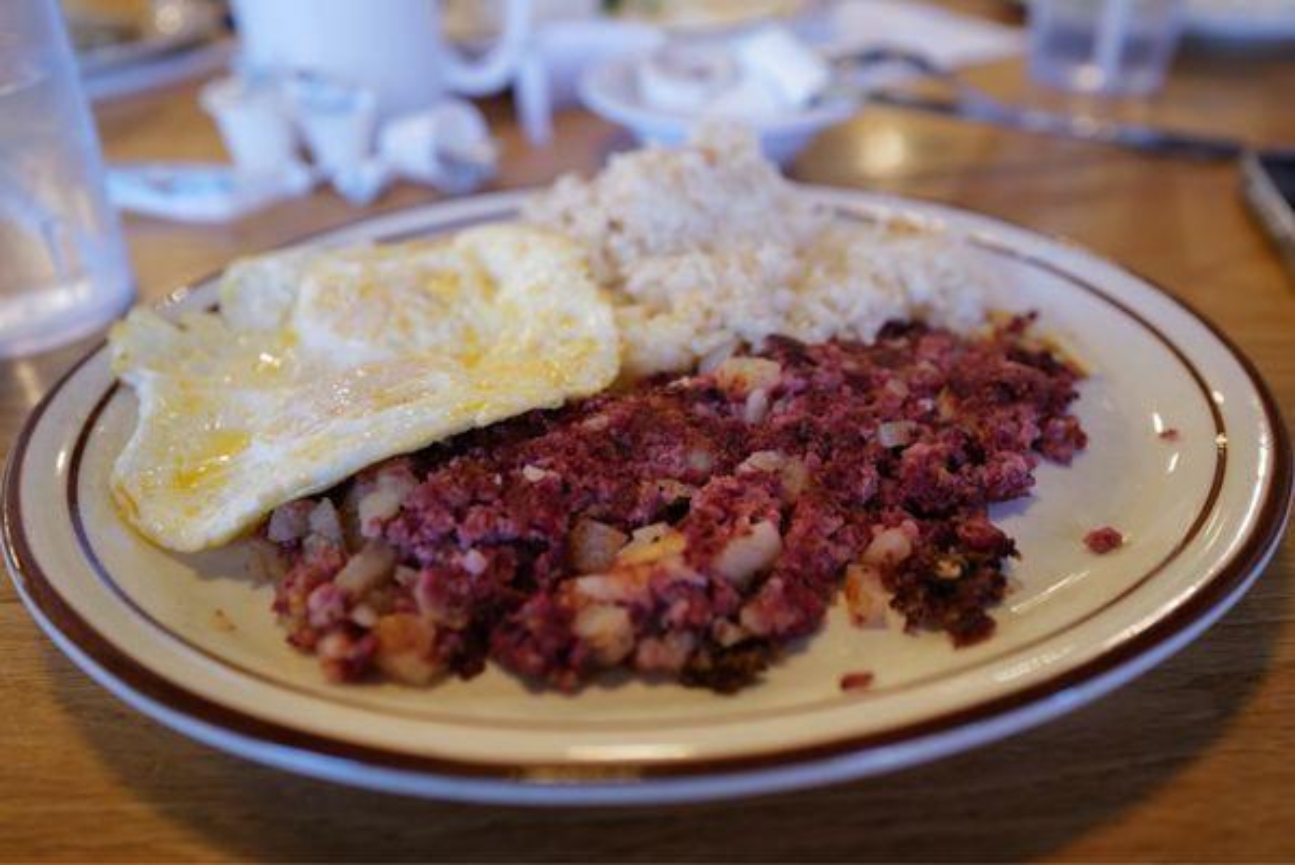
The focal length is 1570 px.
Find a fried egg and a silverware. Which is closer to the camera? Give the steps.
Fried egg: pixel (349, 368), depth ≈ 35.8 cm
Silverware: pixel (1021, 117), depth ≈ 59.6 cm
Depths: 35.8 < 59.6
Closer to the camera: fried egg
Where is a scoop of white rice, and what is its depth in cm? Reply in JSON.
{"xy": [744, 256], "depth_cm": 39.4}
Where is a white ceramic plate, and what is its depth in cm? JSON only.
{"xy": [677, 128], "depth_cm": 51.5}
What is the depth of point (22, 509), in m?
0.322
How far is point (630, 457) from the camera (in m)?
0.339
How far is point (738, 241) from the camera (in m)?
0.407
